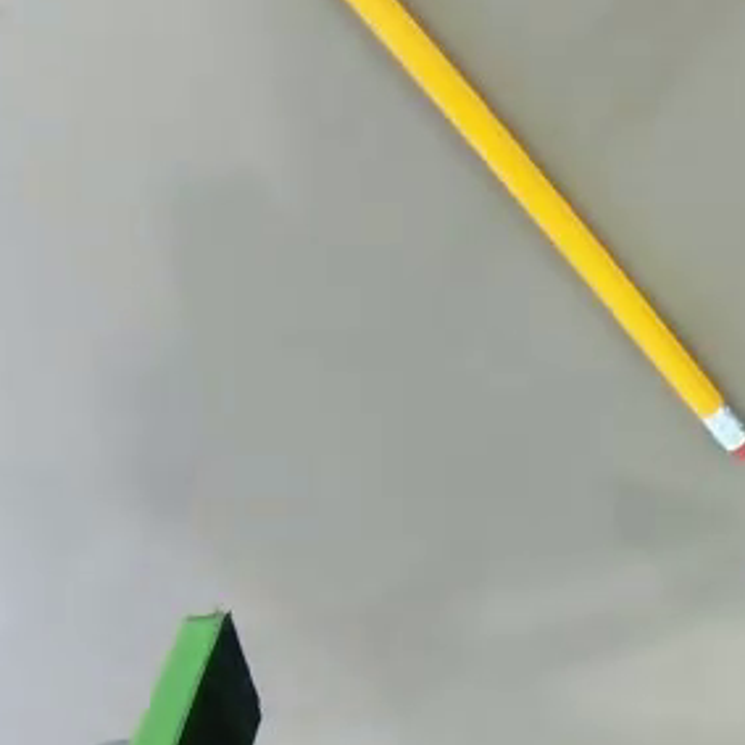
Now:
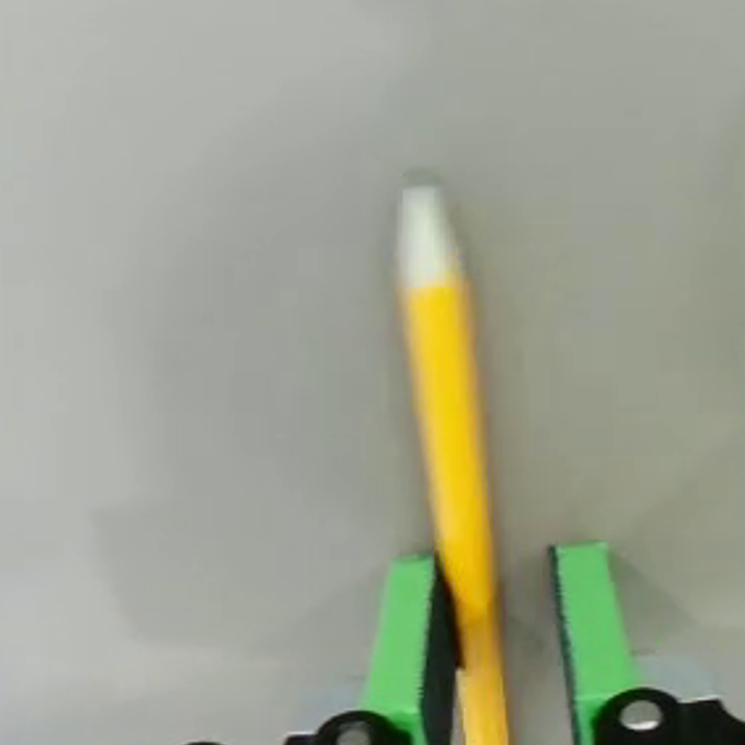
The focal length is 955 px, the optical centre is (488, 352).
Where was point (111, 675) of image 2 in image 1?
[246, 249]
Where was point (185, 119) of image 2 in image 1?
out of view
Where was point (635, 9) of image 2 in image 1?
out of view
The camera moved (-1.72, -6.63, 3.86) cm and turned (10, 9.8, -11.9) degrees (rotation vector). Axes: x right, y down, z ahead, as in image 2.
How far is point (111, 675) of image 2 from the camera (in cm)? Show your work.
Same point in image 1: (246, 249)
Lens distortion: too large to triangulate
Depth by eye ≈ 17.3 cm
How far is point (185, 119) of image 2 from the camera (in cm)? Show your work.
Same point in image 1: out of view, so can't triangulate
Depth by eye ≈ 13.2 cm
